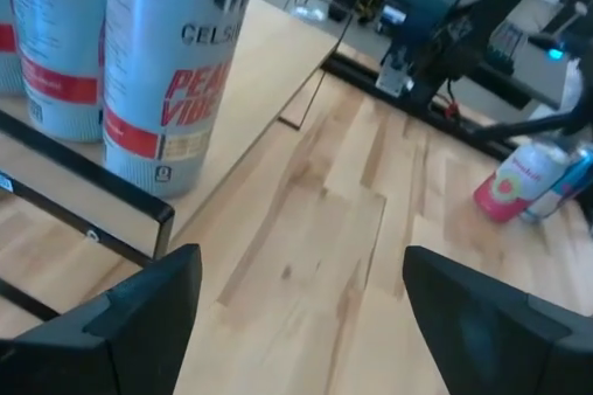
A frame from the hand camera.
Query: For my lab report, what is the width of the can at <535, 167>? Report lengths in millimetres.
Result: 64 mm
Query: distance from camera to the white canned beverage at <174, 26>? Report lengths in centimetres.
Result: 14.2 cm
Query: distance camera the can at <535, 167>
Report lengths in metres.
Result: 0.510 m
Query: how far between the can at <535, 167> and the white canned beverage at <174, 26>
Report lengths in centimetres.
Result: 54.3 cm
